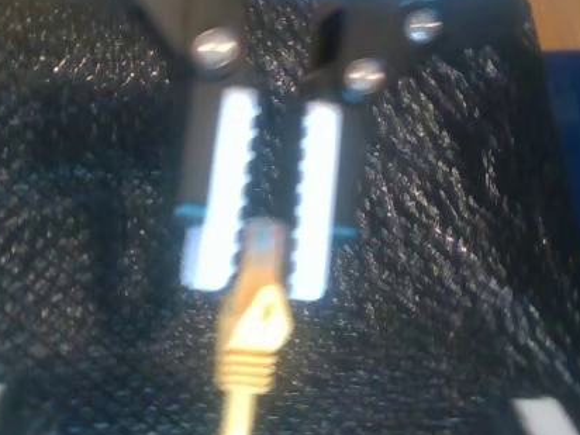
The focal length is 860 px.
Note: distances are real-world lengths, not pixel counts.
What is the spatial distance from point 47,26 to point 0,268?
0.488 ft

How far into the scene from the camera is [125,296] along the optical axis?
46.9 cm

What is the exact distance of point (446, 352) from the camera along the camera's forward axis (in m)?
0.496

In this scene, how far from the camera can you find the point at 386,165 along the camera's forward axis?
522 millimetres

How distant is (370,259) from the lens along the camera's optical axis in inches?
19.79

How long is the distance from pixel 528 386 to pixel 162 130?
257 mm

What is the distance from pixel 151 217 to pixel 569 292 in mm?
253

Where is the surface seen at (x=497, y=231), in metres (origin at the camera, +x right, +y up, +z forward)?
(0.125, -0.008, 0.525)

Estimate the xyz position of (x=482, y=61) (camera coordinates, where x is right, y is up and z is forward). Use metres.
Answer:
(0.124, 0.101, 0.558)

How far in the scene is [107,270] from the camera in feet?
1.545

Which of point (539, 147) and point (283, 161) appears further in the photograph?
point (539, 147)

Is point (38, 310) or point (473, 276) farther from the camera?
point (473, 276)

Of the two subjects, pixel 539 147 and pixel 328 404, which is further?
pixel 539 147

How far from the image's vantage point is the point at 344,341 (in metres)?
0.486

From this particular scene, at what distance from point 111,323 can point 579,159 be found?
1.123 feet

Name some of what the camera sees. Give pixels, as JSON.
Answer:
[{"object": "yellow boot", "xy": [252, 328]}]

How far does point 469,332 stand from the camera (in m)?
0.502

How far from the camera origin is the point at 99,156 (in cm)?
48.7
